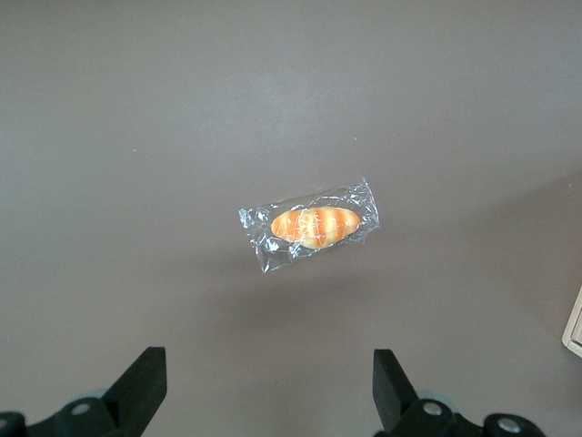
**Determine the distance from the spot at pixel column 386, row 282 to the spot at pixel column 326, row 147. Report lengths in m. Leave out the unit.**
0.228

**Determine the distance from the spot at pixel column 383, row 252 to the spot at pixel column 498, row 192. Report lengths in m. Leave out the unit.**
0.198

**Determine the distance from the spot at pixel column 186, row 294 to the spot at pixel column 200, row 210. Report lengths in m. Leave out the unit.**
0.132

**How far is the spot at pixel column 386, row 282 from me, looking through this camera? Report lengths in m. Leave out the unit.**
0.549

